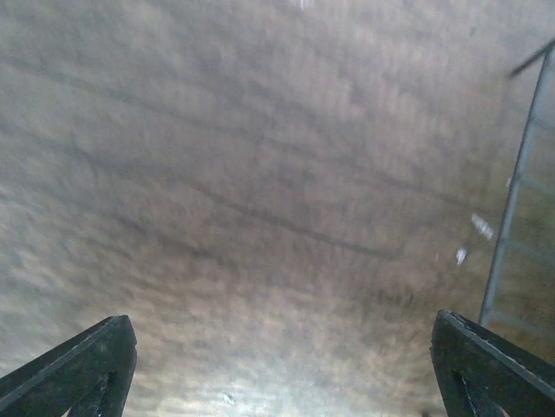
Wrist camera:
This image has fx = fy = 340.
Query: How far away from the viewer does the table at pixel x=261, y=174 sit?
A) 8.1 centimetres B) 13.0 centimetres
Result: B
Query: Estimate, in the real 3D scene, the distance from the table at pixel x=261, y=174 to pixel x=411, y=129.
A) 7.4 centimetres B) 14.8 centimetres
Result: A
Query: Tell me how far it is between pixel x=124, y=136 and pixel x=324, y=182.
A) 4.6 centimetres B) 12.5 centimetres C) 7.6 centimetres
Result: C
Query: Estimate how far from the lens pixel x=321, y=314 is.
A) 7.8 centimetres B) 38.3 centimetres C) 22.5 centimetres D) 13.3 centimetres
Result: D
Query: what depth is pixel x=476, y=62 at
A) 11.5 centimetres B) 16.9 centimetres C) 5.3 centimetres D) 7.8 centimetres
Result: B
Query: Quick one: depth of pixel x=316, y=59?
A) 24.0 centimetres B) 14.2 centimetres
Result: B
